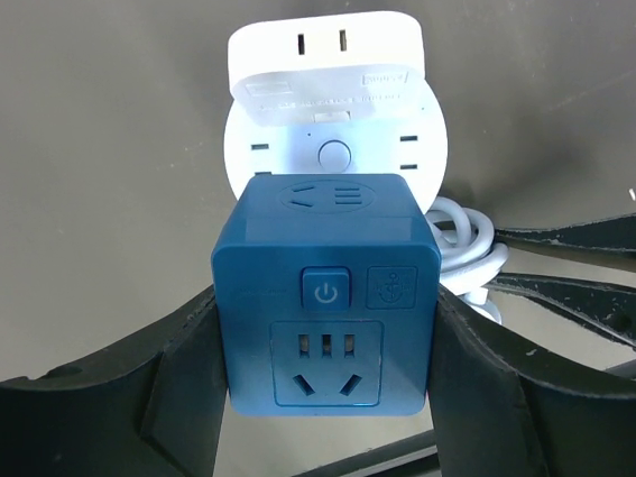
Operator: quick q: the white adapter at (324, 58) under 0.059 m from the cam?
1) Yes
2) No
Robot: 2
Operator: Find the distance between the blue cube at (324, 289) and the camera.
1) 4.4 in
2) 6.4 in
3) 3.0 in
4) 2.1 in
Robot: 1
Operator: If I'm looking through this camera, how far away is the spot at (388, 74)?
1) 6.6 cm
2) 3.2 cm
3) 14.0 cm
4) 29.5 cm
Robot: 3
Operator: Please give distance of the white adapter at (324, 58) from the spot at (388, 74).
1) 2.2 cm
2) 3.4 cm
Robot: 1
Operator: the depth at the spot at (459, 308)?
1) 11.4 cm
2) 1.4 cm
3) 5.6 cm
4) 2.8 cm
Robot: 1
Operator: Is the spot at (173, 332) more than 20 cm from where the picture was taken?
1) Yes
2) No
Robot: 2
